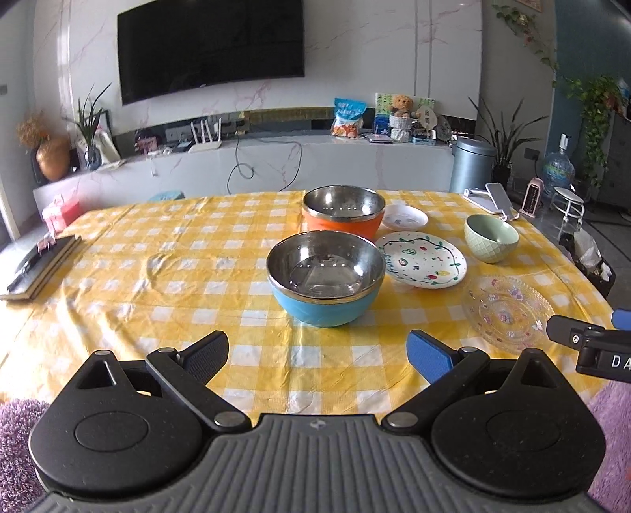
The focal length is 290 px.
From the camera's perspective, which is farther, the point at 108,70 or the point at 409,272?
the point at 108,70

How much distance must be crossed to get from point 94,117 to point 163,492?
2221mm

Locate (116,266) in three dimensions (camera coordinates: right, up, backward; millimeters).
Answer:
(-333, -5, -409)

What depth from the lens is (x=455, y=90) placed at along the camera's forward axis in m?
1.49

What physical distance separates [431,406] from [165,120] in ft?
6.62

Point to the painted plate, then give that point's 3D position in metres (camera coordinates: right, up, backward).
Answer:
[422, 260], at (0.152, 0.005, -0.405)

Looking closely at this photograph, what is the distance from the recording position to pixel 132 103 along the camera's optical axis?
4.508 ft

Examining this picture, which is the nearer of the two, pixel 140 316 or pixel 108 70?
pixel 140 316

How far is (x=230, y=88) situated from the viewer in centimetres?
146.9

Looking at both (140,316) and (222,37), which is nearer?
(140,316)

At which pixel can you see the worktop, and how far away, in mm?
[165,276], 389 mm

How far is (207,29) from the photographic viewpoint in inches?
46.35

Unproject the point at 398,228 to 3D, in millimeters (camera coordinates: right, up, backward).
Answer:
(135, 59, -474)

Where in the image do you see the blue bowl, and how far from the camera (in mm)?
(325,278), 321 mm

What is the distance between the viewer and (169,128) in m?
1.58

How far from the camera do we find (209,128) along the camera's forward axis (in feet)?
5.13

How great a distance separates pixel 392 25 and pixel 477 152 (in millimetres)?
910

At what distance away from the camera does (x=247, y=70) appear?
1.35m

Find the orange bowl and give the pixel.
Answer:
[342,213]

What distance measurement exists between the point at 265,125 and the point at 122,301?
5.210 feet

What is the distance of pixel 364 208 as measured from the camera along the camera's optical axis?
0.45 meters
